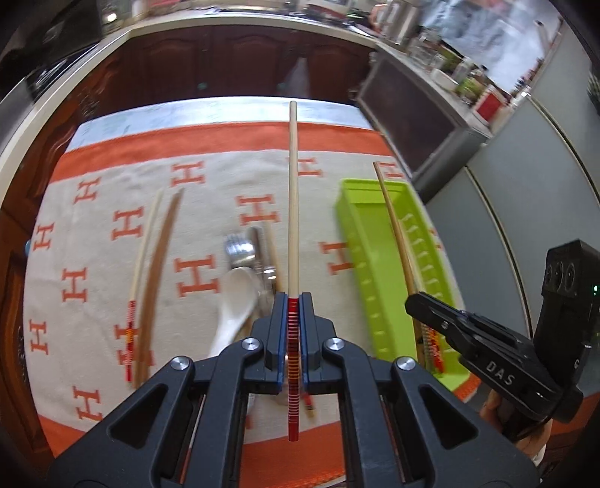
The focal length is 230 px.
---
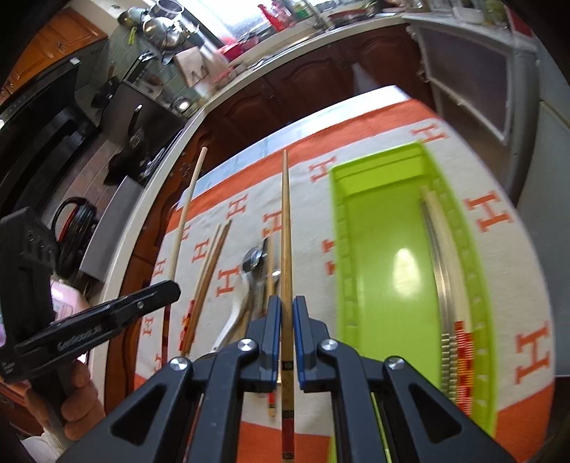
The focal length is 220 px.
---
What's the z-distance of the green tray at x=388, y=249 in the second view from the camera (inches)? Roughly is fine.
8 inches.
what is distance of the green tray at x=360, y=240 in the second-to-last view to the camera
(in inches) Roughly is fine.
10 inches.
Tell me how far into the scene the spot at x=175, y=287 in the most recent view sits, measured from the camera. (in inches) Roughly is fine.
6 inches.
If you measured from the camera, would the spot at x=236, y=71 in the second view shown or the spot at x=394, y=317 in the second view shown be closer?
The spot at x=394, y=317 in the second view shown.
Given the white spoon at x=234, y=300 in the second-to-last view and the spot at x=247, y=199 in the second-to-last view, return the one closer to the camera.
The white spoon at x=234, y=300 in the second-to-last view.
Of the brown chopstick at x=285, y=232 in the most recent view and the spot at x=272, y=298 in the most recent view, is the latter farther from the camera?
No.
